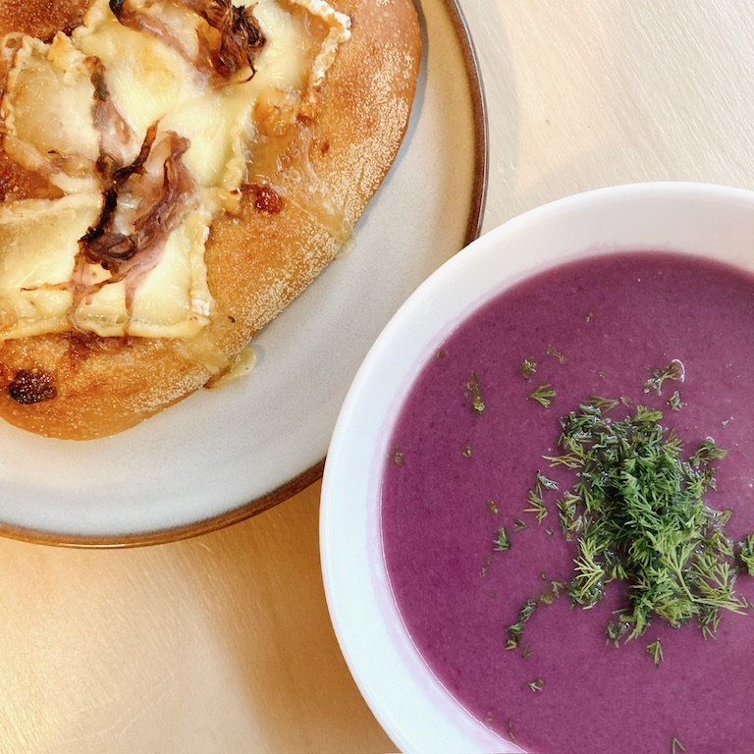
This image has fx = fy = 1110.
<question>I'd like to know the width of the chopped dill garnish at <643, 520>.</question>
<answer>Roughly 4.0 cm</answer>
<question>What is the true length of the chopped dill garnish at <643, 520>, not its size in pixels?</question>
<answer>Roughly 6.6 cm</answer>
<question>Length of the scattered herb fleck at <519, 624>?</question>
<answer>Roughly 1.4 cm</answer>
